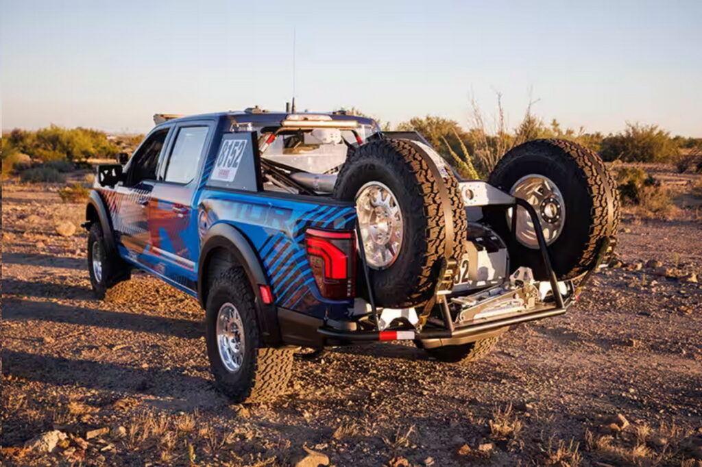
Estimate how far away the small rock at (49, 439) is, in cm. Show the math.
Edges: (31, 450), (63, 432)
True size ≈ 21.2 cm
Apparent size = sqrt((63 - 31)^2 + (450 - 432)^2) = 37 px
Focal length ≈ 650 px
Distance = focal length * true size / apparent size = 650 * 21.2 / 37 = 372.4 cm
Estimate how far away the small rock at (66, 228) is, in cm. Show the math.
Edges: (55, 229), (76, 229)
True size ≈ 40.5 cm
Apparent size = 76 - 55 = 21 px
Distance = focal length * true size / apparent size = 650 * 40.5 / 21 = 1253.6 cm
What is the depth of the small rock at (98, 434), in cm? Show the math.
Edges: (85, 436), (109, 430)
True size ≈ 14.6 cm
Apparent size = sqrt((109 - 85)^2 + (436 - 430)^2) = 25 px
Distance = focal length * true size / apparent size = 650 * 14.6 / 25 = 379.6 cm
